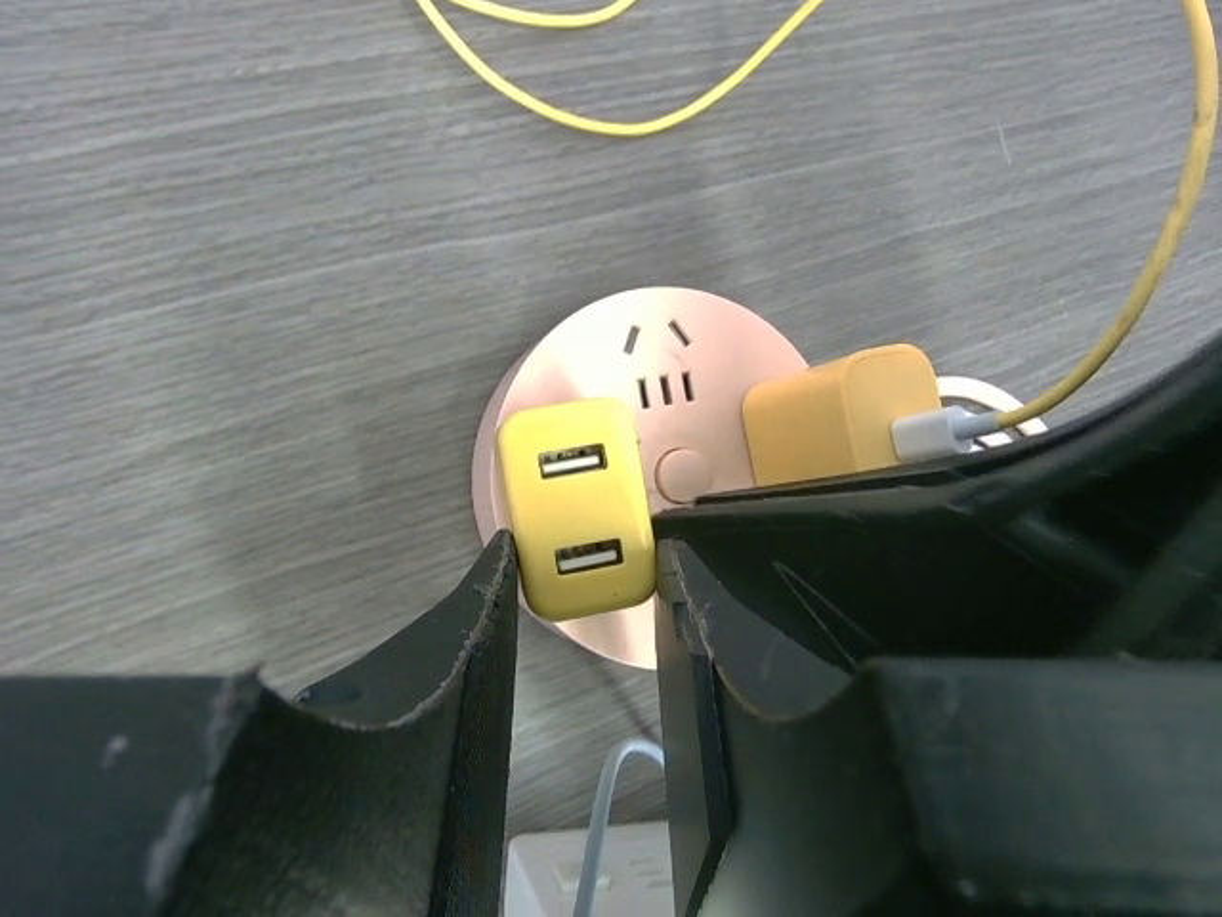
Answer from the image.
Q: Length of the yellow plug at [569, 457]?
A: about 3.8 cm
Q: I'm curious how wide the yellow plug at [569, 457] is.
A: about 2.5 cm
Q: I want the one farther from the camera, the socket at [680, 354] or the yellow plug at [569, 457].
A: the socket
